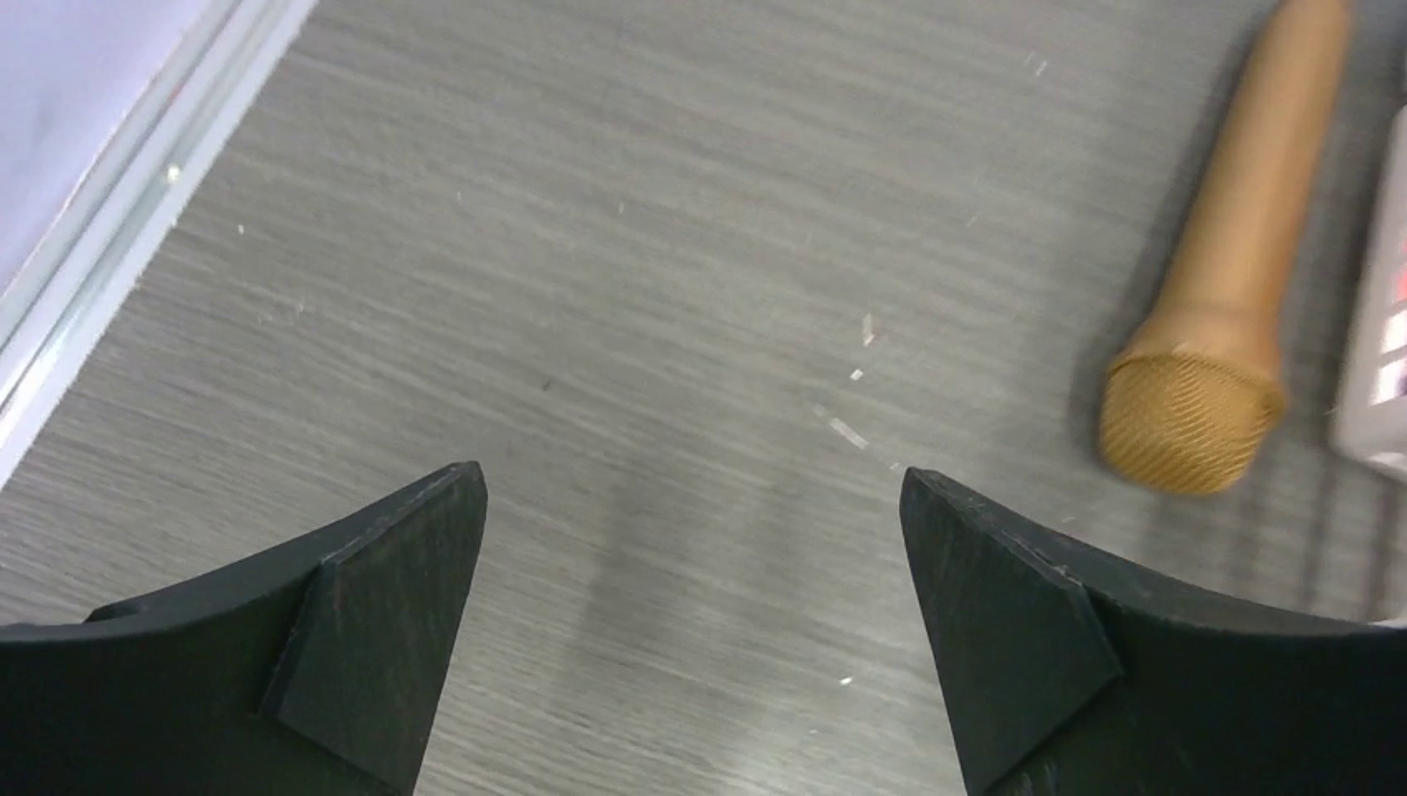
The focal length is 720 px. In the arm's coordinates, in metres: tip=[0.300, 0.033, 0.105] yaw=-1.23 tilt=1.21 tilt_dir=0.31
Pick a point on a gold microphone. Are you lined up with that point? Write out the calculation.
Gold microphone: pixel (1193, 393)
Spot straight below the gripper: (670, 545)
Offset right in the image ≈ 0.158 m
Offset up in the image ≈ 0.042 m
Image right, in the arm's axes = (cos(yaw), sin(yaw)) = (cos(-1.23), sin(-1.23)) = (0.334, -0.942)
Image up, in the arm's axes = (-sin(yaw), cos(yaw)) = (0.942, 0.334)
Move = offset right · image right + offset up · image up = 0.158 · (0.334, -0.942) + 0.042 · (0.942, 0.334) = (0.092, -0.135) m
Goal = tip + move = (0.300, 0.033) + (0.092, -0.135) = (0.392, -0.102) m
Length of the move = √(0.092² + (-0.135)²) = 0.163 m
Lined up (within 0.02 m)? 0.163 ≥ 0.02, so no
